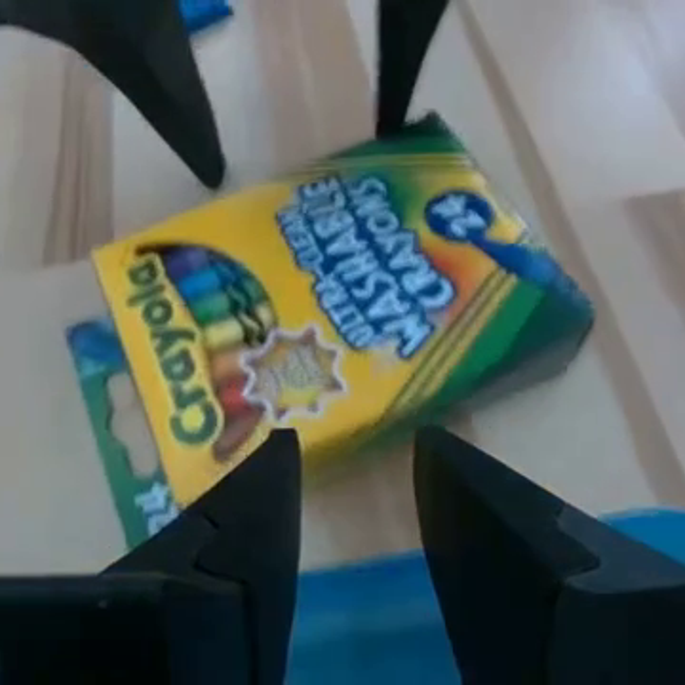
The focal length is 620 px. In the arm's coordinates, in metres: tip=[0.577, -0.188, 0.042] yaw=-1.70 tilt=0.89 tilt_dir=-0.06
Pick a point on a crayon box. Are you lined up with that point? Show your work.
Crayon box: at (322, 333)
Spot straight below the gripper: (360, 513)
Gap right in the image ≈ -0.006 m
Gap up in the image ≈ 0.034 m
Image right, in the arm's axes = (cos(yaw), sin(yaw)) = (cos(-1.70), sin(-1.70)) = (-0.129, -0.992)
Image up, in the arm's axes = (-sin(yaw), cos(yaw)) = (0.992, -0.129)
Move = gap right × image right + gap up × image up = -0.006 × (-0.129, -0.992) + 0.034 × (0.992, -0.129) = (0.035, 0.002) m
New position = tip + move = (0.577, -0.188) + (0.035, 0.002) = (0.612, -0.186) m
Length of the move = √(0.035² + 0.002²) = 0.035 m
Lined up (within 0.02 m)? 0.035 ≥ 0.02, so no
